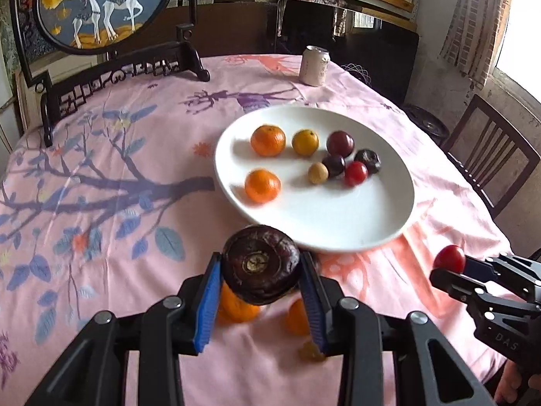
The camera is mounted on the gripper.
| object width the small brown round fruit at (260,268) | 3.8 cm |
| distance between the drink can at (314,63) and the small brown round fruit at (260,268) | 50.6 cm |
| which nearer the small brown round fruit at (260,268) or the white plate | the small brown round fruit |
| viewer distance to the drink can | 46.9 cm |
